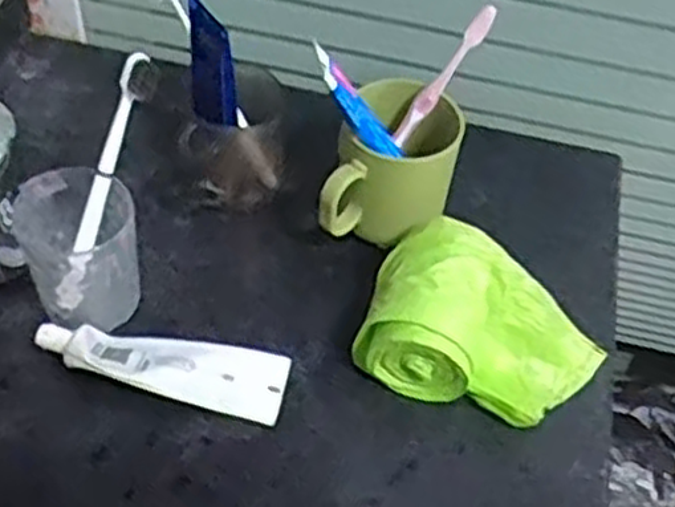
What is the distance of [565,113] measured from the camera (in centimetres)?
79.5

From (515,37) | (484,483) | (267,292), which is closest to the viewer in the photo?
(484,483)

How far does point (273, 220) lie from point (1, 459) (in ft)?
0.839

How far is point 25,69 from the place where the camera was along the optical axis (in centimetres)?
80.0

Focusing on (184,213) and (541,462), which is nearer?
(541,462)

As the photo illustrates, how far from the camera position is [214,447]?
1.922ft

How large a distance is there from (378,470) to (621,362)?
22.84 inches

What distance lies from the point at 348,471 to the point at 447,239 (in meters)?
0.164

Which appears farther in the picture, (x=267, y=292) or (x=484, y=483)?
(x=267, y=292)

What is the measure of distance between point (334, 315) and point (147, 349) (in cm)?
13.1

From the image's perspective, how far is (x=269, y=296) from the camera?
0.666 meters

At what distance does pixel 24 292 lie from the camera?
65.4 cm

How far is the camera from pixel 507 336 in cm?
62.4

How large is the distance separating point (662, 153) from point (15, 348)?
0.555m

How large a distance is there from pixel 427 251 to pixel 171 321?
0.614 feet

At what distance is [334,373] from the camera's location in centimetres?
62.6

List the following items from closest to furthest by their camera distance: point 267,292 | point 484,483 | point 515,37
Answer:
1. point 484,483
2. point 267,292
3. point 515,37

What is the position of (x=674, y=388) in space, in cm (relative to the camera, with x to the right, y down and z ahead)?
(39.3, 15.7, 107.9)

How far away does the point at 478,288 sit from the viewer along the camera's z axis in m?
0.610

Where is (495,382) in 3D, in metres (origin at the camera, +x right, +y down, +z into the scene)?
(0.102, 0.084, 0.600)

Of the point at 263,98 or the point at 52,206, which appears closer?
the point at 52,206

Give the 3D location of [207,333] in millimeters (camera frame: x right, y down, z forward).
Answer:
(-90, 56, 646)

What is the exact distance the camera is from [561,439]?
1.954ft
